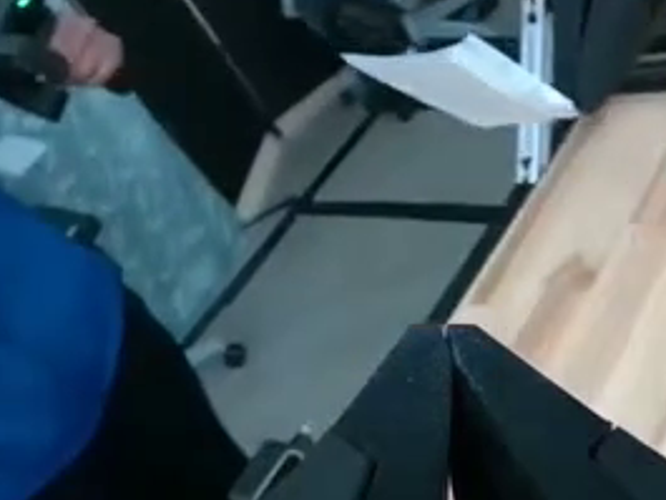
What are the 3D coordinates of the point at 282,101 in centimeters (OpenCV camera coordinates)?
(-19.3, -58.5, 323.6)

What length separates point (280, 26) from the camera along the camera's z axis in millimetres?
3105

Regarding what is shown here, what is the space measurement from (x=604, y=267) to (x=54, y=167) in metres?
1.914

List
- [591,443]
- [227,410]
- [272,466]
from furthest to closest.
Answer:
[227,410] > [272,466] > [591,443]

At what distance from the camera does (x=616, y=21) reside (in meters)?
0.248

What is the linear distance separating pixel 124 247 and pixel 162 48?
0.797 metres

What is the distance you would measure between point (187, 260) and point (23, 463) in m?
1.802

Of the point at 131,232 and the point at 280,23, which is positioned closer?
the point at 131,232

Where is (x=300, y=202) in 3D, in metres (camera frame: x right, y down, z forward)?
(-0.105, -0.162, 2.760)

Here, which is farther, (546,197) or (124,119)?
(124,119)

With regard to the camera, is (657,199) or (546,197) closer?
(657,199)

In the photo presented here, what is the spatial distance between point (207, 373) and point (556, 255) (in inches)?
71.79

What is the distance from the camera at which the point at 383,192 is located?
2.513 metres

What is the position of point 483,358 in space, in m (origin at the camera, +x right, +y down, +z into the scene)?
(0.017, 0.012, 0.093)

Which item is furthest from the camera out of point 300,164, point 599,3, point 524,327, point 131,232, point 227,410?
point 300,164

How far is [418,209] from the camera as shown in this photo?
2.336 meters

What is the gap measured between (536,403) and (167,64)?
9.345ft

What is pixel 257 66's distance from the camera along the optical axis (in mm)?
3123

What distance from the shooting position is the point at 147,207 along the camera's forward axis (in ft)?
8.033

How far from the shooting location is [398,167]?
2576mm

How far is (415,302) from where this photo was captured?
2.024 meters

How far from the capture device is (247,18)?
9.938 feet

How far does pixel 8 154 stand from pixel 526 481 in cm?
221.9
